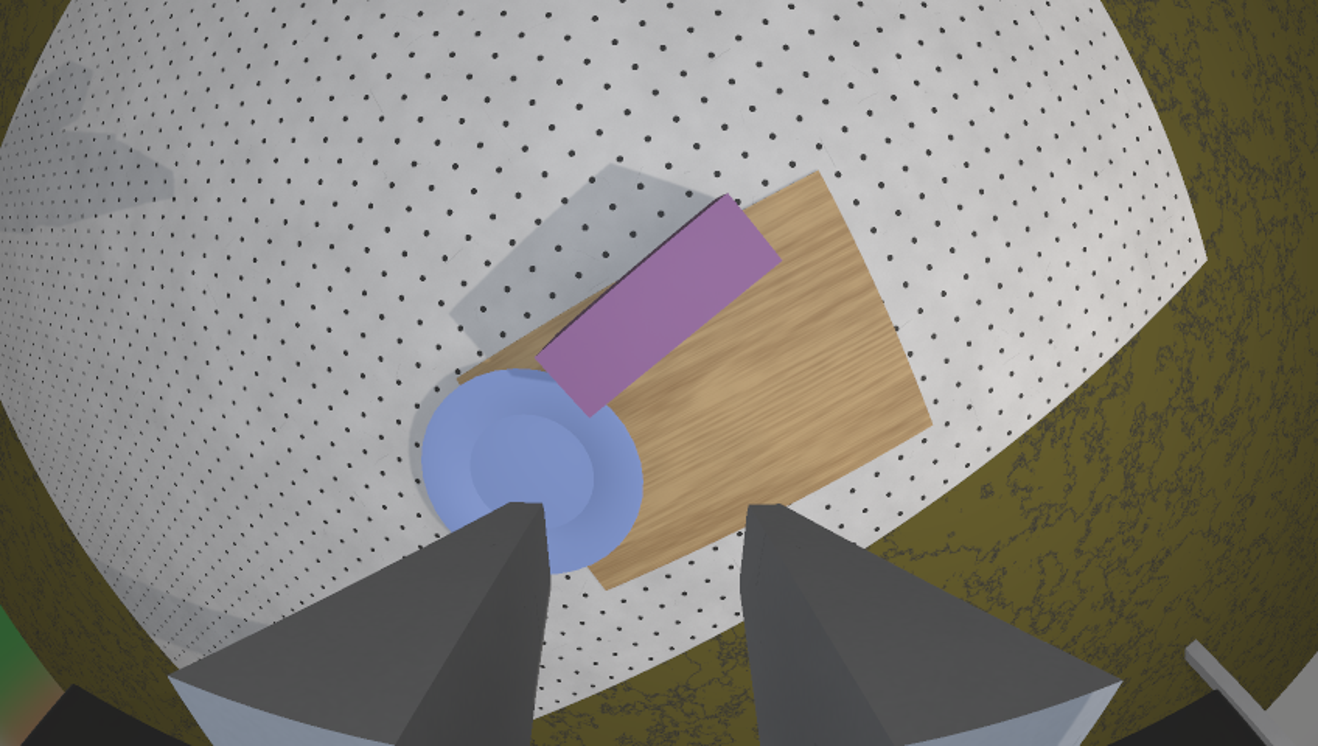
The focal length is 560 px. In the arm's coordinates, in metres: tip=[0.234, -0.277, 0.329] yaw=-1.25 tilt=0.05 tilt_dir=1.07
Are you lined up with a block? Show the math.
Block: at (658, 305)
Going straight down, the gripper lands at: (661, 302)
Offset right in the image ≈ -0.002 m
Offset up in the image ≈ -0.002 m
Image right, in the arm's axes = (cos(yaw), sin(yaw)) = (cos(-1.25), sin(-1.25)) = (0.315, -0.949)
Image up, in the arm's axes = (-sin(yaw), cos(yaw)) = (0.949, 0.315)
Move = offset right × image right + offset up × image up = -0.002 × (0.315, -0.949) + (-0.002) × (0.949, 0.315) = (-0.003, 0.001) m
New position = tip + move = (0.234, -0.277) + (-0.003, 0.001) = (0.231, -0.276) m
Length of the move = √((-0.003)² + 0.001²) = 0.003 m
Lined up (within 0.02 m)? 0.003 < 0.02, so yes
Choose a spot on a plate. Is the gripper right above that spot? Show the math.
Plate: at (533, 460)
Going straight down, the gripper lands at: (661, 302)
Offset right in the image ≈ -0.099 m
Offset up in the image ≈ -0.135 m
Image right, in the arm's axes = (cos(yaw), sin(yaw)) = (cos(-1.25), sin(-1.25)) = (0.315, -0.949)
Image up, in the arm's axes = (-sin(yaw), cos(yaw)) = (0.949, 0.315)
Move = offset right × image right + offset up × image up = -0.099 × (0.315, -0.949) + (-0.135) × (0.949, 0.315) = (-0.159, 0.051) m
New position = tip + move = (0.234, -0.277) + (-0.159, 0.051) = (0.075, -0.226) m
Length of the move = √((-0.159)² + 0.051²) = 0.167 m
Lined up (within 0.02 m)? 0.167 ≥ 0.02, so no
